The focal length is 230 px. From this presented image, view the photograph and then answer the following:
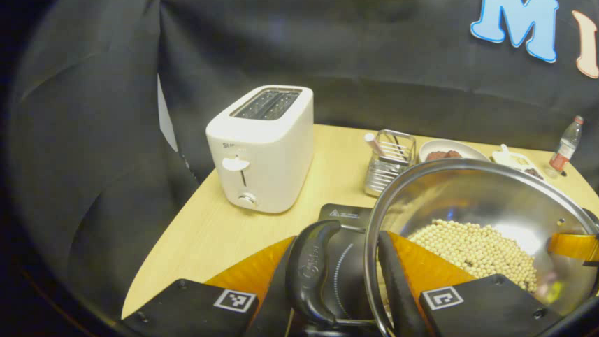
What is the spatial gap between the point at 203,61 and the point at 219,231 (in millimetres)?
549

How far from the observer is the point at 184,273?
0.29m

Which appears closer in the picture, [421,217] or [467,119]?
[421,217]

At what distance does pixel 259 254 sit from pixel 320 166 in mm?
398

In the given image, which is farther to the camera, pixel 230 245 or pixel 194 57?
pixel 194 57

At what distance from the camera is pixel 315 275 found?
101 millimetres

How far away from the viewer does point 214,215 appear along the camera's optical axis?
40.3 centimetres

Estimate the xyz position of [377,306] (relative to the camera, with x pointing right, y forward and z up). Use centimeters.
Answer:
(3.3, 8.5, -7.8)

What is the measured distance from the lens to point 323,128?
64.9 cm

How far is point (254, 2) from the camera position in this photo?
16.60 inches

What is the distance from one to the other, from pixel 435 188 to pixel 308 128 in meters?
0.29

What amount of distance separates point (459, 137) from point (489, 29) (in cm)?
40.2

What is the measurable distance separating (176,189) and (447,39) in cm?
103.7

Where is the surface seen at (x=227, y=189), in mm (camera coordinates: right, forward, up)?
(-131, 389, -46)

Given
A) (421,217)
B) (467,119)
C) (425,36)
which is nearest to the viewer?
(421,217)

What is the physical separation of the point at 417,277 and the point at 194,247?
368 mm

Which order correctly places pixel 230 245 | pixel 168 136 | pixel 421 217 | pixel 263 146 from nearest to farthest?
pixel 421 217 < pixel 263 146 < pixel 230 245 < pixel 168 136

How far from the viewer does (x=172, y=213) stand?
0.73m

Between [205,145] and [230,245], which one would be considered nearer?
[230,245]

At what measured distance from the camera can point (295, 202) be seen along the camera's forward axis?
0.43 m

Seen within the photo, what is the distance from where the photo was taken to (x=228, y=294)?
7.5cm

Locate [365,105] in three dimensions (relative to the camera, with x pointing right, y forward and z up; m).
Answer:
(0.182, 0.582, 0.201)

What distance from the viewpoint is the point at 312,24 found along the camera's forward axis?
0.45 metres
